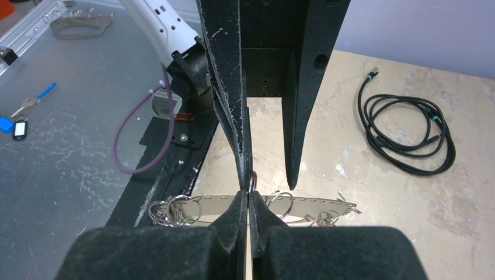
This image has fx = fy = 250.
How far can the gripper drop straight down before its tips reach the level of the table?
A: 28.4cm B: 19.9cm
A
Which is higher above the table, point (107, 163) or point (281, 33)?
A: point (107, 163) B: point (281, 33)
B
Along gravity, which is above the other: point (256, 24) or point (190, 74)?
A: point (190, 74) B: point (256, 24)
B
